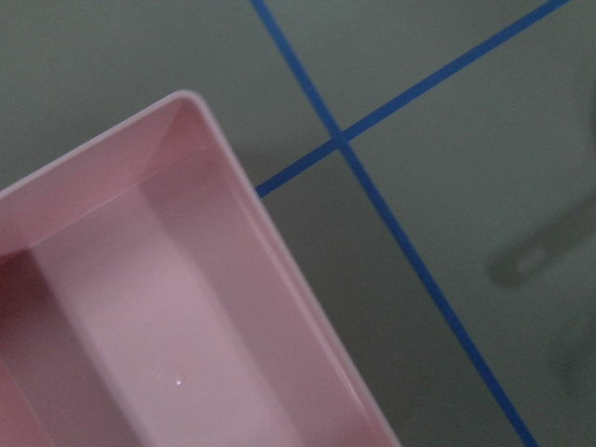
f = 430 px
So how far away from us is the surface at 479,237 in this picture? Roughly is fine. 38 centimetres
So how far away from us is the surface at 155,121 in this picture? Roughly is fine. 27 centimetres
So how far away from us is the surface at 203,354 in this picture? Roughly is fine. 35 centimetres
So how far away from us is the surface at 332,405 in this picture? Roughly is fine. 36 centimetres
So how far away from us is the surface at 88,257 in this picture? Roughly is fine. 35 centimetres
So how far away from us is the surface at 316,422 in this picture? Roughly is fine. 36 centimetres
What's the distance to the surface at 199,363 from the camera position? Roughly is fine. 35 centimetres
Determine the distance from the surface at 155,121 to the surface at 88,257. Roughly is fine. 14 centimetres
